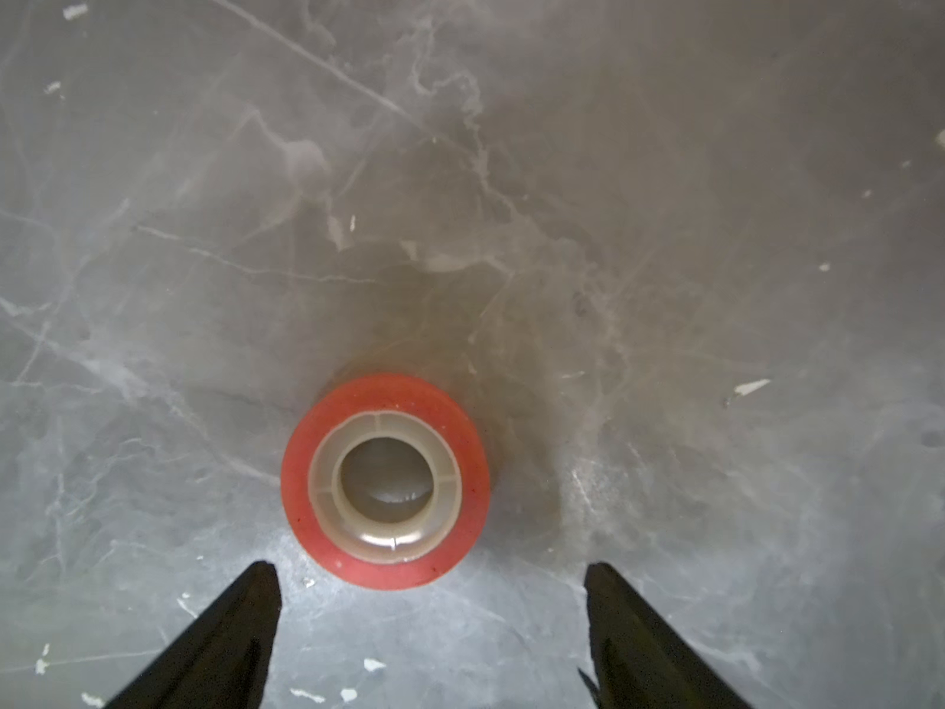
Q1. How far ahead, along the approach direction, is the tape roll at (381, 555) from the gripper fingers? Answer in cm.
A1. 1.2 cm.

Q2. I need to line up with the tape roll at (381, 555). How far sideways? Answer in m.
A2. Left: 0.012 m.

